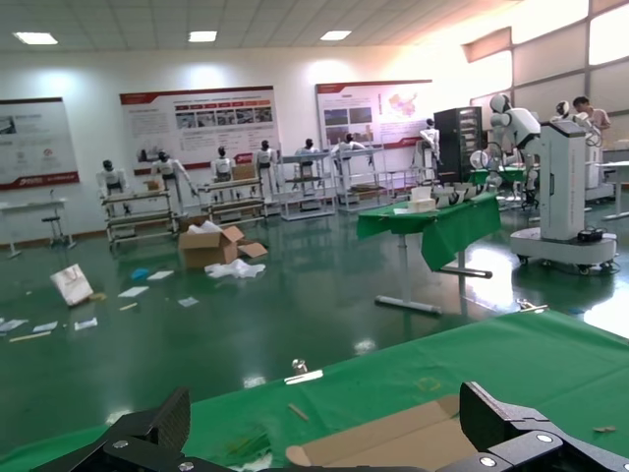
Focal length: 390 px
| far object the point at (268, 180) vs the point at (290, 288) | the point at (268, 180) |
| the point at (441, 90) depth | 8.91 m |
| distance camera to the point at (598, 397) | 0.61 m |
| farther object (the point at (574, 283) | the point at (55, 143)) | the point at (55, 143) |
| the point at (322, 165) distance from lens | 7.97 m |
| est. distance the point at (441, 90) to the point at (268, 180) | 4.63 m |
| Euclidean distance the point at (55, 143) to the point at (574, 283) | 8.07 m |
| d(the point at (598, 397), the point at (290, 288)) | 3.04 m |
